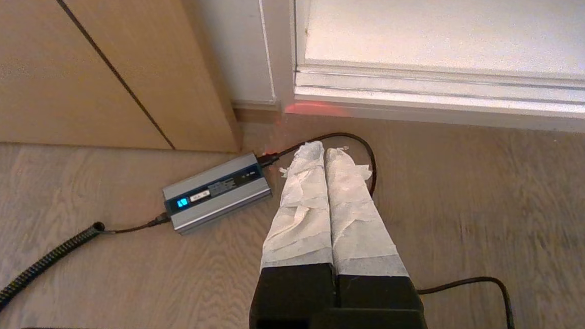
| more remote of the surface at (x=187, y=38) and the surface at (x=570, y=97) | the surface at (x=570, y=97) |
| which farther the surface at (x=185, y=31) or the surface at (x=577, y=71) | the surface at (x=577, y=71) |
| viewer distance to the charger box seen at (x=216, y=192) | 738 millimetres |
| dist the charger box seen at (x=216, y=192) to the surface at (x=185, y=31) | 366 millimetres |
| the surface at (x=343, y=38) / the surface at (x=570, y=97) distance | 563 millimetres |
